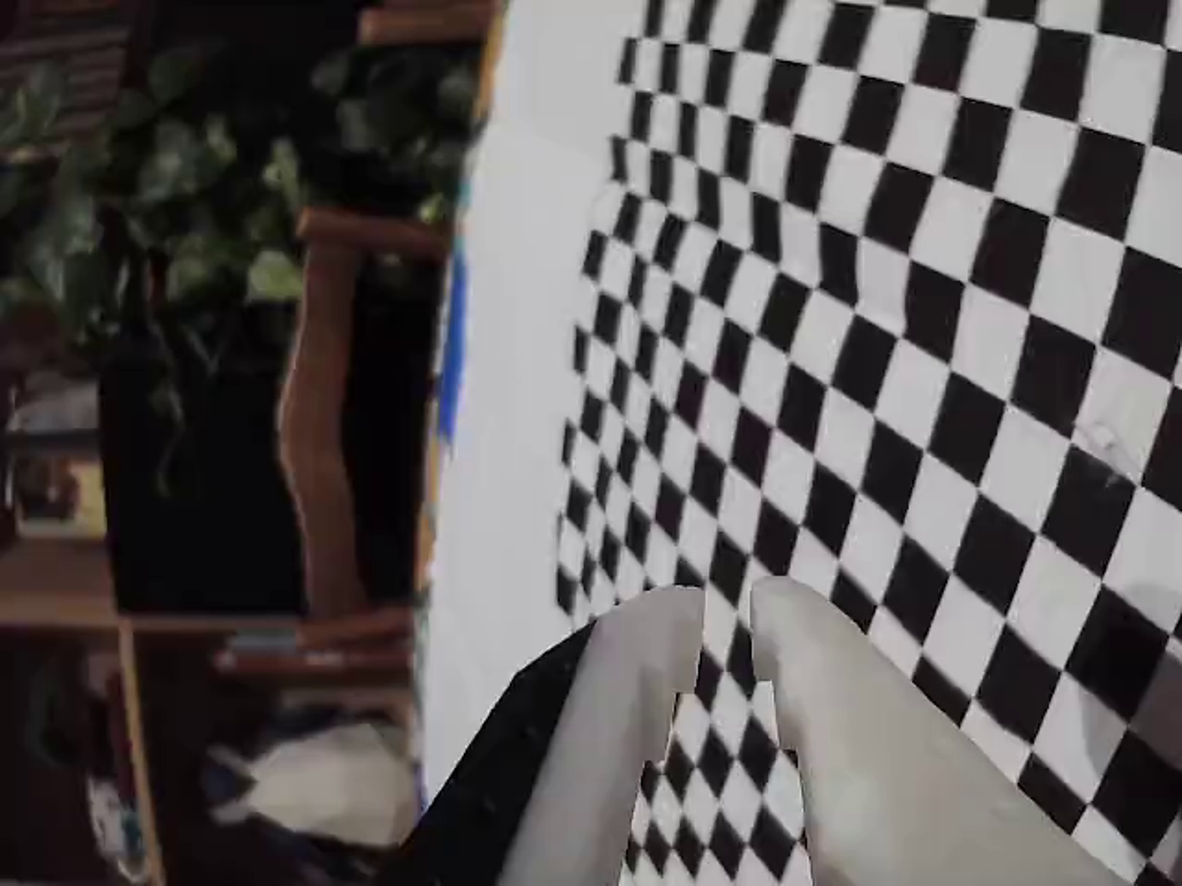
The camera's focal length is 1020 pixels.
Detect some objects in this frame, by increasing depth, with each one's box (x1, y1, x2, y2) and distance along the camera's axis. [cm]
- black and white checkered cloth: [558, 0, 1182, 884], 23.7 cm
- wooden chair: [279, 0, 495, 650], 80.9 cm
- wooden shelf: [297, 207, 451, 262], 82.6 cm
- green leafy plant: [0, 44, 475, 441], 90.6 cm
- wooden shelf: [0, 541, 118, 631], 144.2 cm

